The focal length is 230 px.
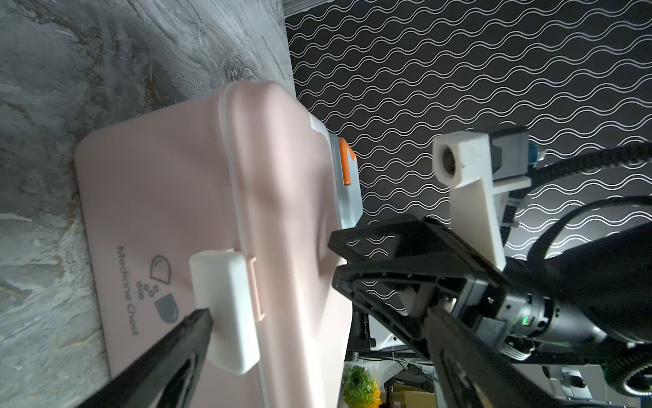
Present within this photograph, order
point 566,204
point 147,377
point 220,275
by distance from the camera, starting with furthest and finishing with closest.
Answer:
1. point 566,204
2. point 220,275
3. point 147,377

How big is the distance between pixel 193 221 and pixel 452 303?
6.34 inches

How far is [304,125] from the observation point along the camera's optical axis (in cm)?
16.5

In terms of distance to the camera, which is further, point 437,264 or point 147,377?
point 437,264

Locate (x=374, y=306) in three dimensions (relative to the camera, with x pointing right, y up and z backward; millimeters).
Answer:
(38, -76, -165)

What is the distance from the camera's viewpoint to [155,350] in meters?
0.070

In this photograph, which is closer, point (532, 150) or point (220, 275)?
point (220, 275)

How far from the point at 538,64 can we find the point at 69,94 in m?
0.859

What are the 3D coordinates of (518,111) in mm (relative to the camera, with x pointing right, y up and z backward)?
(505, 197, -582)

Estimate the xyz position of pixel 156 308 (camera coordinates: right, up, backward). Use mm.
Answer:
(-104, -68, -144)

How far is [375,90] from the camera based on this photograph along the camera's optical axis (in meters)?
0.669

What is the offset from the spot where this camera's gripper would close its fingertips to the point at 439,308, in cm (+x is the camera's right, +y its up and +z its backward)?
(4.7, 0.8, 0.5)

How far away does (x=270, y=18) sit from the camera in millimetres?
547

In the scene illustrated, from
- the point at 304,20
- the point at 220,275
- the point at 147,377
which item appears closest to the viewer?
the point at 147,377

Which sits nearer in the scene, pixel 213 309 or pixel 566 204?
pixel 213 309

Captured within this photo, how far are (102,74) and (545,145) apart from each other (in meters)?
0.835

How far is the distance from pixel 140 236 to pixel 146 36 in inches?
7.57

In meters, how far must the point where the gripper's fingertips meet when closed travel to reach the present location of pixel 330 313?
0.089

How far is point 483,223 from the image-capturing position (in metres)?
0.149

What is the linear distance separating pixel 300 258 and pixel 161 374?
73 mm

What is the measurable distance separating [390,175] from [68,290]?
0.650 metres

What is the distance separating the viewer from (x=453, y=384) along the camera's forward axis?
0.081m

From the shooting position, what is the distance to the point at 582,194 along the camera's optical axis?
55.9cm

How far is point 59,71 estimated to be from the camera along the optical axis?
6.03 inches

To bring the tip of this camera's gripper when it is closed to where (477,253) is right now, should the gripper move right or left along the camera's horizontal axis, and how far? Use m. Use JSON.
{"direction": "right", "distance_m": 0.108}

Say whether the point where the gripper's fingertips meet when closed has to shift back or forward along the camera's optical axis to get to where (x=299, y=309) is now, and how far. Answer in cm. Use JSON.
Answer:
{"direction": "forward", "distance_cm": 3.0}

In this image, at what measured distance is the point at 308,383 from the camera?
5.06 inches
